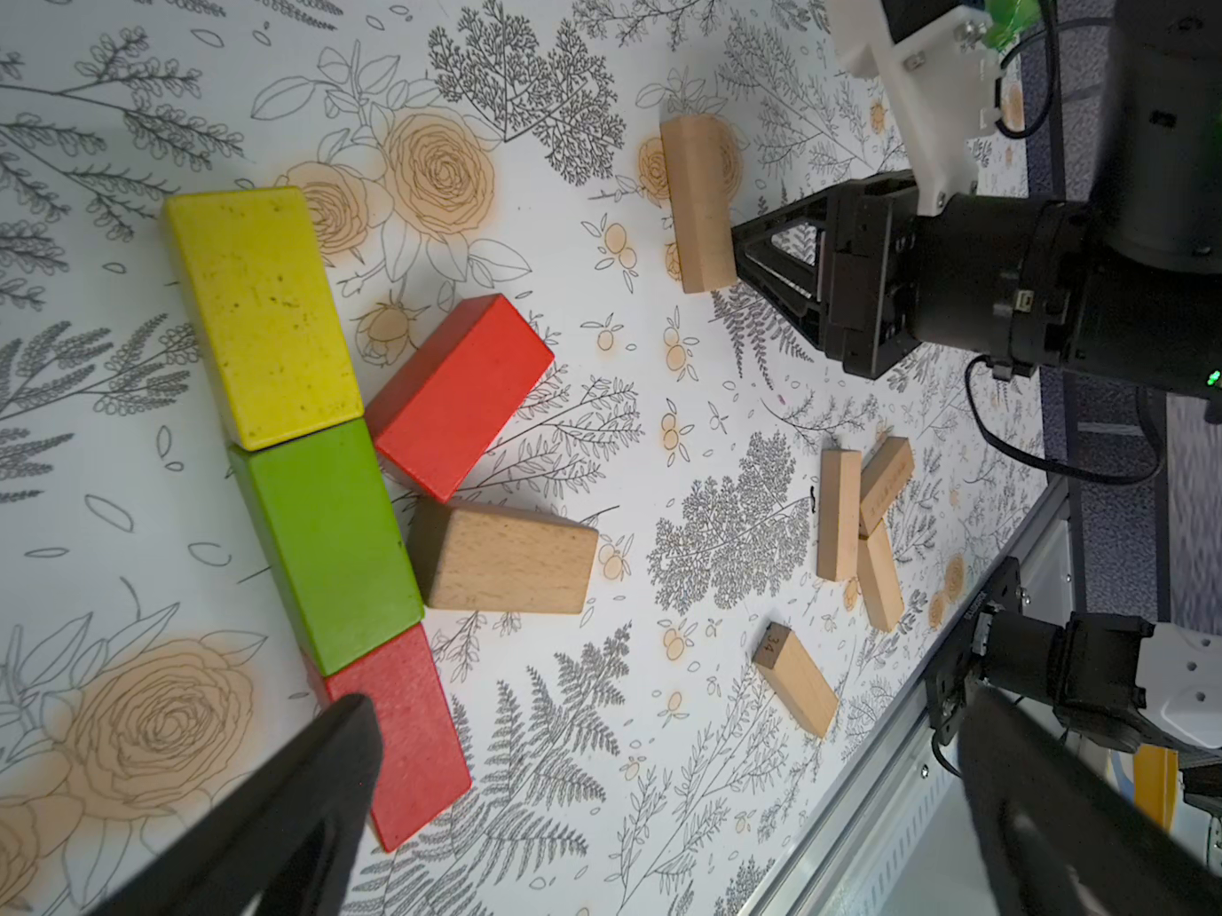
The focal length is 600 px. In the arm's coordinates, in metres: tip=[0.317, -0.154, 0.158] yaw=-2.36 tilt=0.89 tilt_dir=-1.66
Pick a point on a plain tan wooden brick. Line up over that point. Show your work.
Plain tan wooden brick: at (494, 558)
Going straight down, the gripper lands at: (403, 580)
Offset right in the picture ≈ 0.029 m
Offset up in the picture ≈ 0.001 m
Picture right, in the arm's axes = (cos(yaw), sin(yaw)) = (cos(-2.36), sin(-2.36)) = (-0.710, -0.704)
Picture up, in the arm's axes = (-sin(yaw), cos(yaw)) = (0.704, -0.710)
Move = offset right · picture right + offset up · picture up = 0.029 · (-0.710, -0.704) + 0.001 · (0.704, -0.710) = (-0.020, -0.021) m
Target = tip + move = (0.317, -0.154) + (-0.020, -0.021) = (0.297, -0.175) m
Length of the move = √((-0.020)² + (-0.021)²) = 0.029 m
Lined up before moving (within 0.02 m)? 0.029 ≥ 0.02, so no
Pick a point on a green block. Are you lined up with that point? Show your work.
Green block: at (311, 485)
Going straight down, the gripper lands at: (403, 580)
Offset right in the picture ≈ -0.025 m
Offset up in the picture ≈ 0.027 m
Picture right, in the arm's axes = (cos(yaw), sin(yaw)) = (cos(-2.36), sin(-2.36)) = (-0.710, -0.704)
Picture up, in the arm's axes = (-sin(yaw), cos(yaw)) = (0.704, -0.710)
Move = offset right · picture right + offset up · picture up = -0.025 · (-0.710, -0.704) + 0.027 · (0.704, -0.710) = (0.037, -0.002) m
Target = tip + move = (0.317, -0.154) + (0.037, -0.002) = (0.354, -0.156) m
Length of the move = √(0.037² + (-0.002)²) = 0.037 m
Lined up (within 0.02 m)? 0.037 ≥ 0.02, so no
